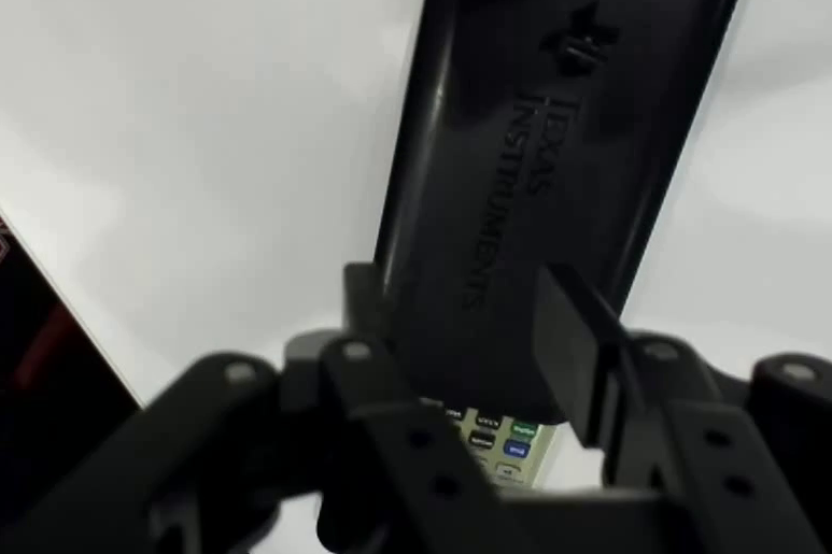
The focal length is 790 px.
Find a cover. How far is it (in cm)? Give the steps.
Location: (543, 140)
Edges: (406, 91), (680, 152)
Span in the image = sqrt((680 - 406)^2 + (152 - 91)^2) = 281 px
Real span ≈ 8.7 cm
Depth = focal length * real span / span in the image = 790 * 8.7 / 281 = 24.5 cm
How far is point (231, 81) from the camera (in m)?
0.266
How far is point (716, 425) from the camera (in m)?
0.099
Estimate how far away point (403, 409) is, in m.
0.103
